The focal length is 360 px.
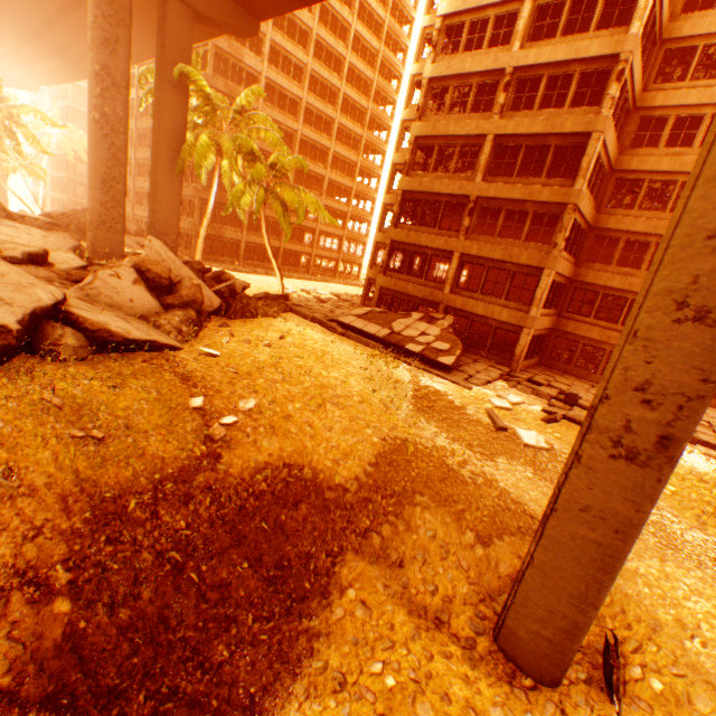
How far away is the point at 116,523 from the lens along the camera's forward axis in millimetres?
5578

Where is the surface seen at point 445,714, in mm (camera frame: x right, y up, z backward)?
(1334, -5412, -5438)

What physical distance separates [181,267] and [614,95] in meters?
19.4

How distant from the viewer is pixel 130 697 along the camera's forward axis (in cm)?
464

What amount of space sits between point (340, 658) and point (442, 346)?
45.9 feet

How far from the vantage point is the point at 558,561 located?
18.7 feet

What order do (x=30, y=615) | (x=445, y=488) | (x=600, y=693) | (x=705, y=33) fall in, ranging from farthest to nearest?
(x=705, y=33) > (x=445, y=488) > (x=600, y=693) > (x=30, y=615)

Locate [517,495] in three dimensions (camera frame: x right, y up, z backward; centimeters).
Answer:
(424, -364, -952)

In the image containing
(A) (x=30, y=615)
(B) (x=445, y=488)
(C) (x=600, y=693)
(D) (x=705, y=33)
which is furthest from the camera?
(D) (x=705, y=33)

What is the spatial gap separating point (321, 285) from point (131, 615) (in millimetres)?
33894

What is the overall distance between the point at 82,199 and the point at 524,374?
67285 mm

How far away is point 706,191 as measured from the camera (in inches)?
171

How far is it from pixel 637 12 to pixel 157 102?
2255cm

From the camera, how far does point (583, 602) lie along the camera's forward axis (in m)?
5.56

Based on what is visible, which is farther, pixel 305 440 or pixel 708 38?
pixel 708 38

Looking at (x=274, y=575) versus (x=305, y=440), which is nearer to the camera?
(x=274, y=575)

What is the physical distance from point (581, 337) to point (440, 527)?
18072mm

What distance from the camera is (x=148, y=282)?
11.2 meters

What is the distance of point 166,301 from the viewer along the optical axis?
11.0m

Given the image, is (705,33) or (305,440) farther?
(705,33)

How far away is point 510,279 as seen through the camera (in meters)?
18.8

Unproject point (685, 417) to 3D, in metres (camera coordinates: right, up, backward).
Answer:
(4.25, -0.78, -4.65)

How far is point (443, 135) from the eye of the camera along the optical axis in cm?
2025
